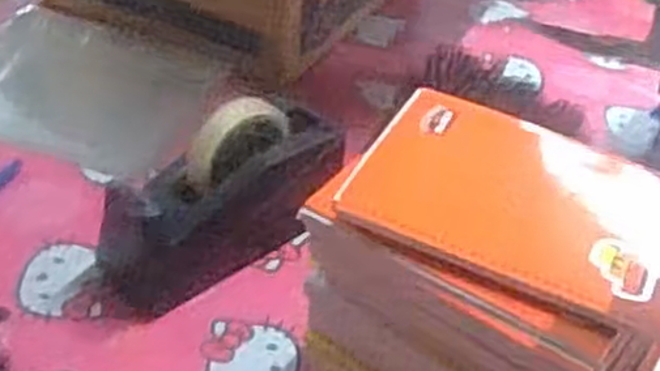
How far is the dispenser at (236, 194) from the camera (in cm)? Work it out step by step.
Endpoints: (102, 282), (337, 126)
Actual size ~ 22.9 cm
Size in pixels = sqrt((337 - 102)**2 + (282 - 126)**2) = 282 px
Focal length ~ 930 px
Distance = focal length * actual size / size in pixels = 930 * 22.9 / 282 = 75.5 cm
